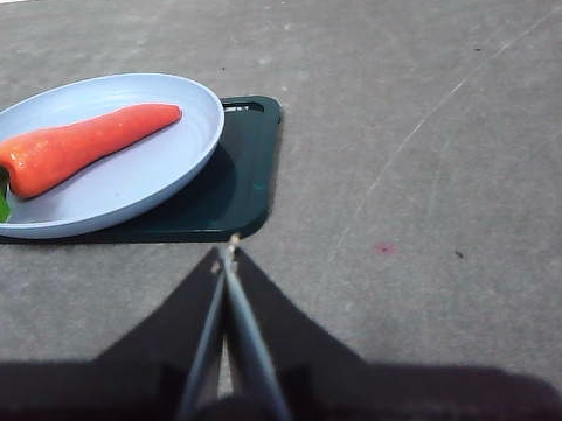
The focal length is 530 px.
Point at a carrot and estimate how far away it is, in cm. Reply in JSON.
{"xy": [41, 158], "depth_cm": 34.2}
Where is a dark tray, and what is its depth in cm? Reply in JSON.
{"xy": [224, 202], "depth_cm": 33.0}
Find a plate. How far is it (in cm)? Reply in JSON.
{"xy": [134, 179], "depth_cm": 35.9}
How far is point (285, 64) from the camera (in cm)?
48.8
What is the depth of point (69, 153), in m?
0.354
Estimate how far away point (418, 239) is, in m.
0.285
